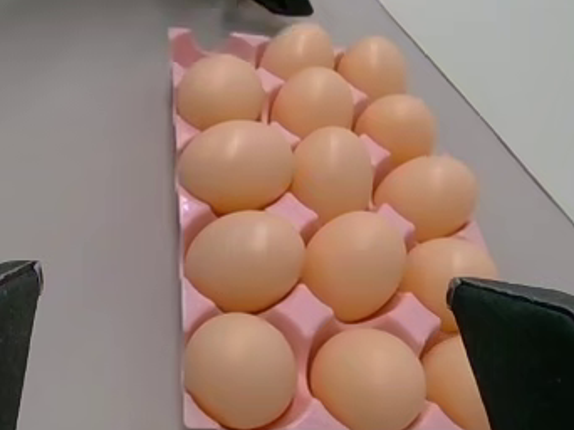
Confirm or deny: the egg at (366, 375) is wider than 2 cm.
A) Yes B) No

A) Yes

